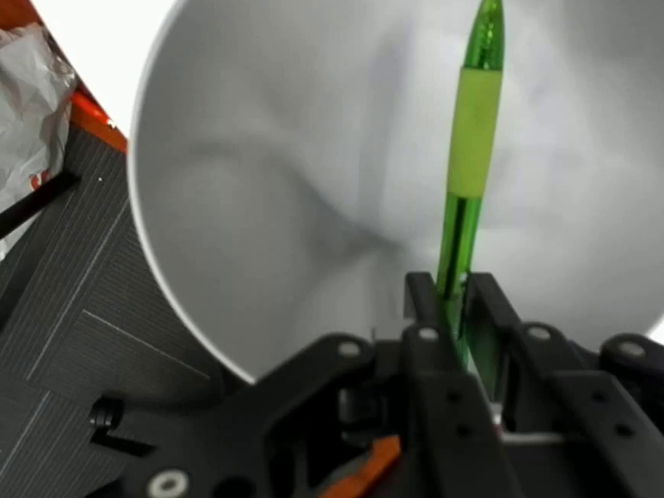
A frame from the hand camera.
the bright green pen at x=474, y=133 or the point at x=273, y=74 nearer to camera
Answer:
bright green pen at x=474, y=133
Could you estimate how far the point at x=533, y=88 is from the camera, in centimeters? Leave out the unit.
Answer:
19.9
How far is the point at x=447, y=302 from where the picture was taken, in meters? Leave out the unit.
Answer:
0.171
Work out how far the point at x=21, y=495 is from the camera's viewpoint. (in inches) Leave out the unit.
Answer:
52.5
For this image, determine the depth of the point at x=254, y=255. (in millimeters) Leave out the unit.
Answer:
189
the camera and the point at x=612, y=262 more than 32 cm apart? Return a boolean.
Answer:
false
